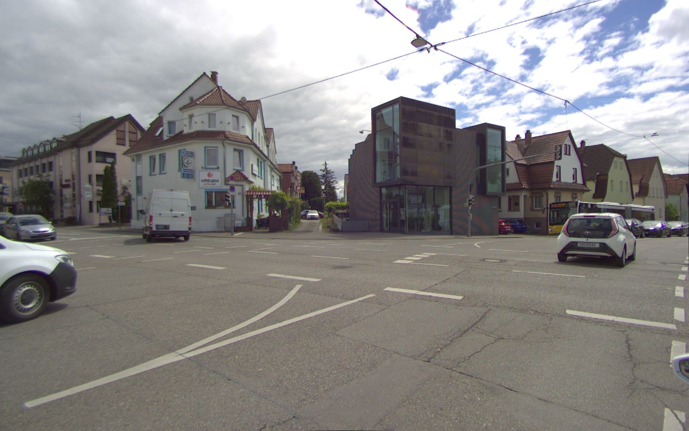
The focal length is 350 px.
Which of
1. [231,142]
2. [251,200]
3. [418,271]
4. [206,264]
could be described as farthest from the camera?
[251,200]

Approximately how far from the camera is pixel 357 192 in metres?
31.6

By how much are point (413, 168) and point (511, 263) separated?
59.1ft

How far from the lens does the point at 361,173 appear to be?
102 ft

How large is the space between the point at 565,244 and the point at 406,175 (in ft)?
55.6

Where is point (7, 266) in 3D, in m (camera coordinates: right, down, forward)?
(-4.50, 0.61, 4.68)

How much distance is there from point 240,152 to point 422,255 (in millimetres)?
24061

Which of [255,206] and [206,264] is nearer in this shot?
[206,264]

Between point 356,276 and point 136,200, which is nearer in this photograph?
point 356,276

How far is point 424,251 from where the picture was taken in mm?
11589

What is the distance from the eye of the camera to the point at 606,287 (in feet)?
21.7

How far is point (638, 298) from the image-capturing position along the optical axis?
5766 millimetres

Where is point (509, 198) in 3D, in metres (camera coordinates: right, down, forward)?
(18.80, -2.20, 41.01)

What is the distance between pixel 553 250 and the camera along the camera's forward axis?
10278 mm

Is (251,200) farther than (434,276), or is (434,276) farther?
(251,200)

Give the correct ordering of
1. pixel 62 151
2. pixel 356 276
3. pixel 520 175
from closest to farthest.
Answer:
1. pixel 356 276
2. pixel 520 175
3. pixel 62 151

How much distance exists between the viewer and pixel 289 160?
236 ft

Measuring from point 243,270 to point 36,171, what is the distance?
5799 centimetres

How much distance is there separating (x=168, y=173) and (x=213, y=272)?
2700cm

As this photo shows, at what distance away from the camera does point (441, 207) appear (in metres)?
62.5

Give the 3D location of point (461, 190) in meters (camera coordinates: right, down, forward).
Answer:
(9.91, -2.27, 30.56)

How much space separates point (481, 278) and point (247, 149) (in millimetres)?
27647

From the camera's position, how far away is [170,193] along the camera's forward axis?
17.2m
